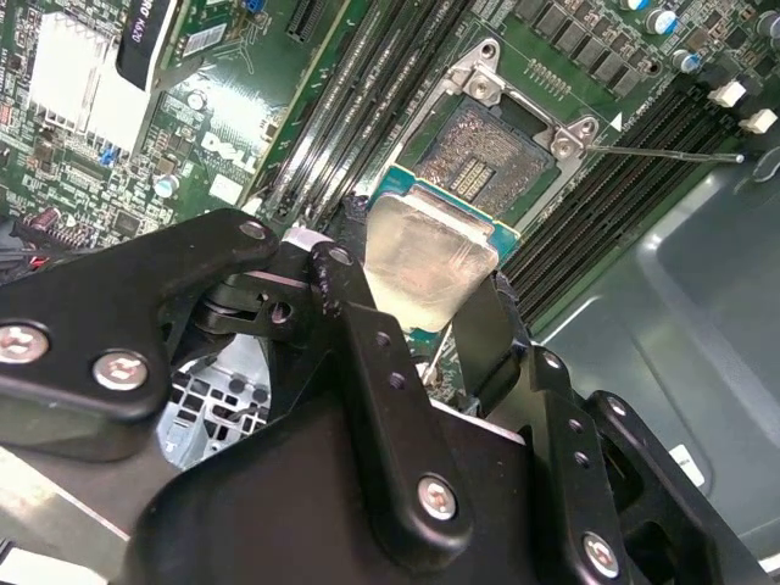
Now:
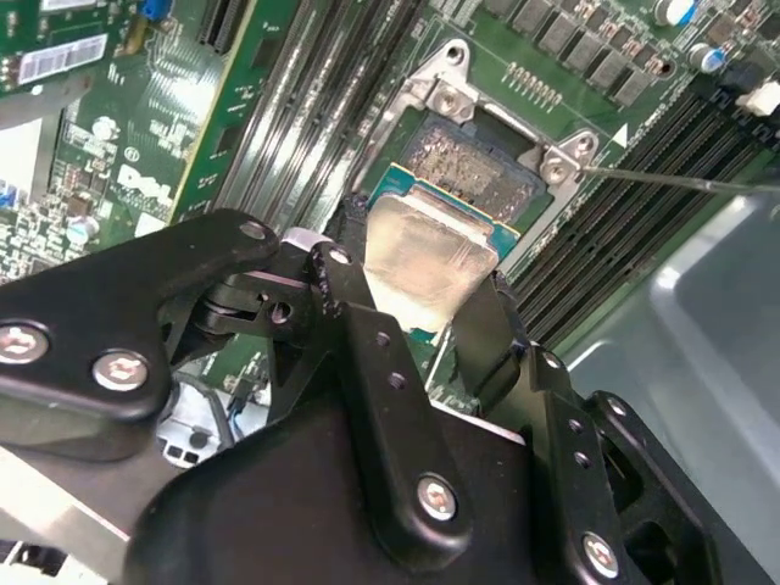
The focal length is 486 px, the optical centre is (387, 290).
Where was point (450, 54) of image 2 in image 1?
[484, 50]
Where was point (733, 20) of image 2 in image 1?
[706, 32]
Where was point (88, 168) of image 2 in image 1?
[178, 133]
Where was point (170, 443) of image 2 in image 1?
[212, 387]
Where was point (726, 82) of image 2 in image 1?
[700, 80]
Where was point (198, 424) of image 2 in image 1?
[237, 372]
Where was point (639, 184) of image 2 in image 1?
[630, 162]
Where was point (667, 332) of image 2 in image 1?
[649, 285]
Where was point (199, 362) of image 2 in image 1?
hidden
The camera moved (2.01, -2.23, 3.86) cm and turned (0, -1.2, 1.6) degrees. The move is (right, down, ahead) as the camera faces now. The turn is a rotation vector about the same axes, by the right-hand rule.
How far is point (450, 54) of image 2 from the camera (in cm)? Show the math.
In image 1: (484, 50)
Lens distortion: small
Corrected for the turn = (484, 50) rotated by (0, 1.2, -1.6) degrees = (488, 46)
Disparity in x = 488 - 450 = 38 px
Pixels from centre = 488 - 387 = 101 px
Depth = (focal length × move right - pixels from centre × move ahead) / disparity = (486 × 2.01 - 101 × 3.86) / 38 = (976.86 - 389.86) / 38 = 587 / 38 = 15.4 cm
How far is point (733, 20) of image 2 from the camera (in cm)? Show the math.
In image 1: (706, 32)
Lens distortion: small
Corrected for the turn = (706, 32) rotated by (0, 1.2, -1.6) degrees = (713, 19)
Disparity in x = 713 - 733 = -20 px
Pixels from centre = 713 - 387 = 326 px
Depth = (focal length × move right - pixels from centre × move ahead) / disparity = (486 × 2.01 - 326 × 3.86) / (-20) = (976.86 - 1258.36) / (-20) = -281.5 / (-20) = 14.1 cm
